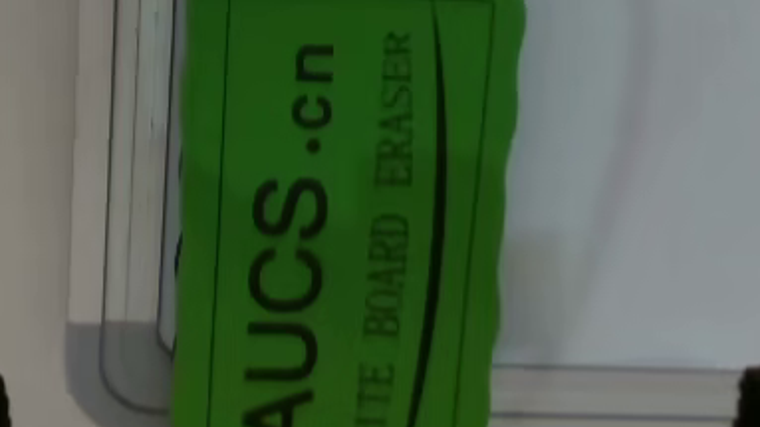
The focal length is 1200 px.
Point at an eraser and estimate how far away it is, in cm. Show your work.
Location: (336, 247)
Edge pixels: (184, 237), (499, 251)
Size in the image = √((499 - 184)² + (251 - 237)²) = 315 px
True size ≈ 5.5 cm
Distance from the camera = focal length · true size / size in the image = 1200 · 5.5 / 315 = 21.0 cm
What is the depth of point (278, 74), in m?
0.200
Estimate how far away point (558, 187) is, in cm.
24.2
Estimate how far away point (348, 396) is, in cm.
21.3
